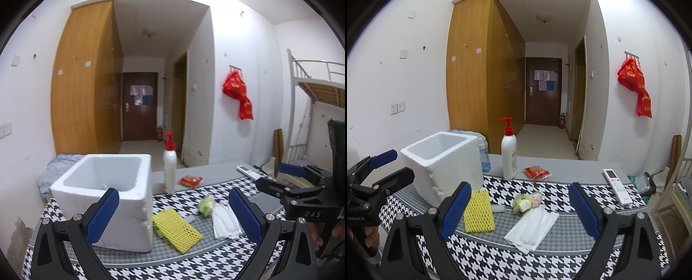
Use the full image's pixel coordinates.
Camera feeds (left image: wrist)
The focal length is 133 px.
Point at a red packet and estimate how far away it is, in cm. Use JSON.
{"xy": [191, 181], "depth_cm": 46.4}
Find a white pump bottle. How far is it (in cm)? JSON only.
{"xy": [169, 170], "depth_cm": 39.7}
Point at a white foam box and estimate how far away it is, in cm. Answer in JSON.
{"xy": [125, 219], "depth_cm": 17.5}
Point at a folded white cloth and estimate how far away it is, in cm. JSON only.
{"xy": [225, 224], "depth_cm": 27.8}
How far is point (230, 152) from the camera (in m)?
1.61
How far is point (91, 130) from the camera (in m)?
1.18
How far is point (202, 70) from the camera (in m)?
1.49
